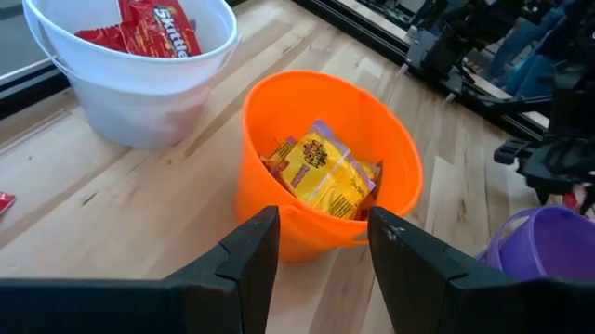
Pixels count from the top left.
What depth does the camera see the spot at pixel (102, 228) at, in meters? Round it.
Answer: Close to 0.24 m.
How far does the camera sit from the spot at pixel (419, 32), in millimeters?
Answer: Estimated at 673 mm.
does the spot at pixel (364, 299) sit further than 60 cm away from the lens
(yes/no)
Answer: no
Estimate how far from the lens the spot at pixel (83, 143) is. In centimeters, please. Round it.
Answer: Roughly 27 cm from the viewpoint.
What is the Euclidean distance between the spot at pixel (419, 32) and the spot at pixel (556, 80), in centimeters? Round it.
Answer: Roughly 36 cm.
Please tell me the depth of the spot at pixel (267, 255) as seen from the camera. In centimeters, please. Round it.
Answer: That's 8 cm.
